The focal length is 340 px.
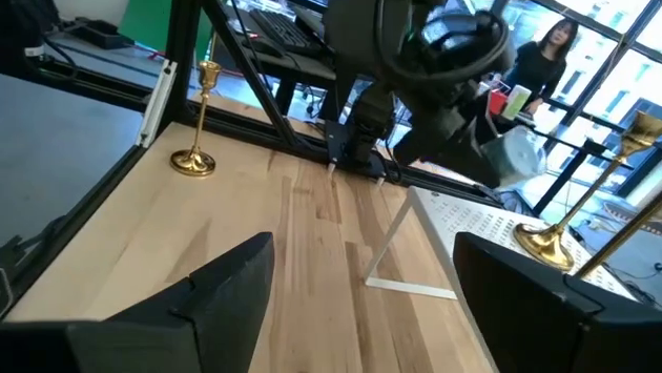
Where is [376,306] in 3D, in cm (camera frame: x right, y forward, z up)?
(5.8, 42.8, -15.2)

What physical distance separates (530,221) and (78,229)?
530mm

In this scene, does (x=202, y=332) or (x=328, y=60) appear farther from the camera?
(x=328, y=60)

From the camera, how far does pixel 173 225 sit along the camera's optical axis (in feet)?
1.390

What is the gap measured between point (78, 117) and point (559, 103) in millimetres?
4677

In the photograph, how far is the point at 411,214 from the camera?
0.649 meters

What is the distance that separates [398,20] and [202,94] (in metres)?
0.327

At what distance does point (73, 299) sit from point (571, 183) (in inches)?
163.15

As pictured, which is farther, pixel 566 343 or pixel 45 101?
pixel 45 101

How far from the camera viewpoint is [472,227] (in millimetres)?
352

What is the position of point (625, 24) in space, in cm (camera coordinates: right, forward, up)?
(315.1, 352.8, 173.1)

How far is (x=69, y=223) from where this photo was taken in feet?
1.228

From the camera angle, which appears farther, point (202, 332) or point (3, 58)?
point (3, 58)

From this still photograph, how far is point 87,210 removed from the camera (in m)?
0.396

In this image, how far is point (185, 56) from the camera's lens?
56.8 centimetres

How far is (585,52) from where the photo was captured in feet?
12.024

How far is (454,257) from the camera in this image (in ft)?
0.347

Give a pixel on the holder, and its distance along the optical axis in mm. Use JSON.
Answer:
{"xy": [192, 162], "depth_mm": 532}
